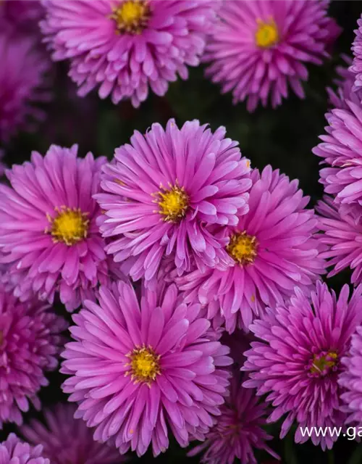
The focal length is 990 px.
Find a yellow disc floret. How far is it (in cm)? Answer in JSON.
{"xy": [68, 225], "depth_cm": 21.6}
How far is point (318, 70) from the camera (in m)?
0.234
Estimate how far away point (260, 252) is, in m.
0.203
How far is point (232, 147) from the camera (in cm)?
20.0
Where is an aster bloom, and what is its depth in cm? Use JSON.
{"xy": [145, 369], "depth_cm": 20.2}
